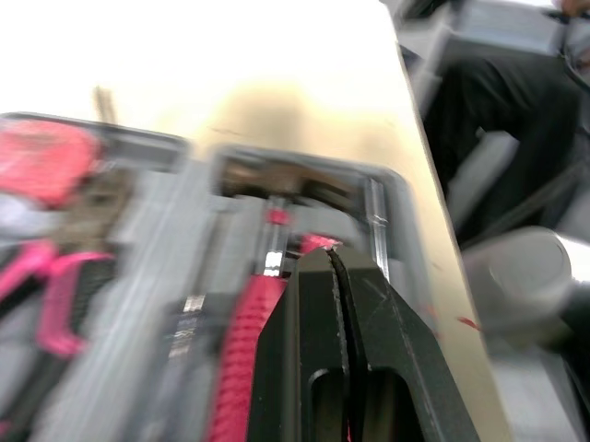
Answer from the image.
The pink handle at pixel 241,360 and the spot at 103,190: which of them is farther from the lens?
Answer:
spot at 103,190
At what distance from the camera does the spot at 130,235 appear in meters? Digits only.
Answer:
0.168
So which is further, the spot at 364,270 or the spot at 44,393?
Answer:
spot at 44,393
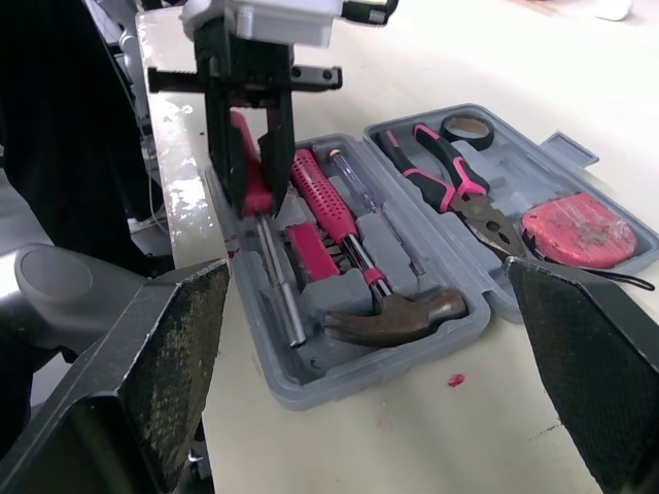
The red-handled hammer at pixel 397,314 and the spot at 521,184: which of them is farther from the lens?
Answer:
spot at 521,184
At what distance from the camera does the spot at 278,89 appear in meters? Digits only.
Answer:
0.224
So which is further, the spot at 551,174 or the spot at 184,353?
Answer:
spot at 551,174
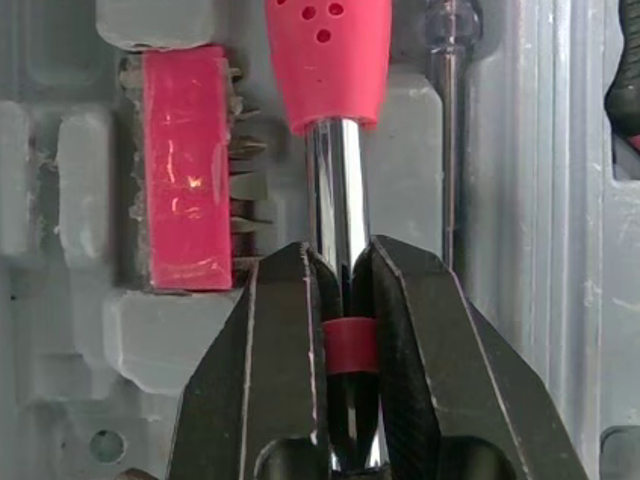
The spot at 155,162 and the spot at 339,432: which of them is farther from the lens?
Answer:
spot at 155,162
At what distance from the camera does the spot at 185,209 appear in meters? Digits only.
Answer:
0.114
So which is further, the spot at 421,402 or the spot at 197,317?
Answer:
spot at 197,317
